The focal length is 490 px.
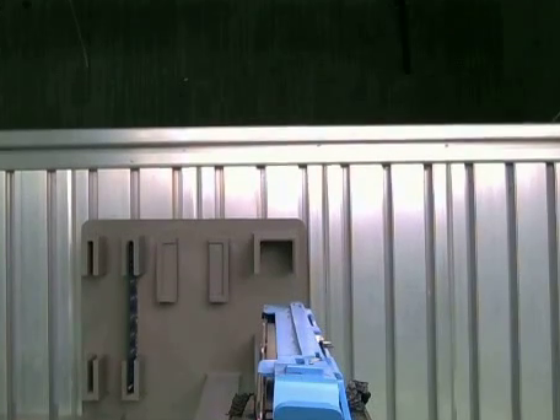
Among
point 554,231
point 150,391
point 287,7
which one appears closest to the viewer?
point 150,391

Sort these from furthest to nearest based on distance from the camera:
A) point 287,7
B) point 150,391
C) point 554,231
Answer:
point 287,7, point 554,231, point 150,391

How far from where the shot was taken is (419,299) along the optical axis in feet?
1.51

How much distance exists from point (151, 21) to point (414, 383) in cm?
112.7

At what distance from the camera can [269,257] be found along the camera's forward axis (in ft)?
1.46

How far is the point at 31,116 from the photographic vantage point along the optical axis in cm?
123.7

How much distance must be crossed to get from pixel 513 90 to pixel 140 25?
39.22 inches

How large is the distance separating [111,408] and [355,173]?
0.31 metres

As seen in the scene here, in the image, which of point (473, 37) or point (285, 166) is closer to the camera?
point (285, 166)

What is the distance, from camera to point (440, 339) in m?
0.46

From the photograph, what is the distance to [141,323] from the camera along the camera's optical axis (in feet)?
1.44

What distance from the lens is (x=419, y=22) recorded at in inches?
50.67

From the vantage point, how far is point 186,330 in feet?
1.45

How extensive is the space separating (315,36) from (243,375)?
1.03 m

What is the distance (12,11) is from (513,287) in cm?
134.2

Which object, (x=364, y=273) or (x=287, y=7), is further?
(x=287, y=7)

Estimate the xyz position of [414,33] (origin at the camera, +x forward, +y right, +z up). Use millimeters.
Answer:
(1285, 354, 464)

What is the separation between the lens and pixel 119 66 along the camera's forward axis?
4.089 feet

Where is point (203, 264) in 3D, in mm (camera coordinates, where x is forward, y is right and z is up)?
(443, -70, -50)

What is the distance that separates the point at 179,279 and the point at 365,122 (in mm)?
931

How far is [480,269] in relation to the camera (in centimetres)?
46.4

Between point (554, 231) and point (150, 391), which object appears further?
point (554, 231)

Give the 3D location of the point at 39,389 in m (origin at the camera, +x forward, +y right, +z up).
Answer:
(0.445, -0.224, -0.168)
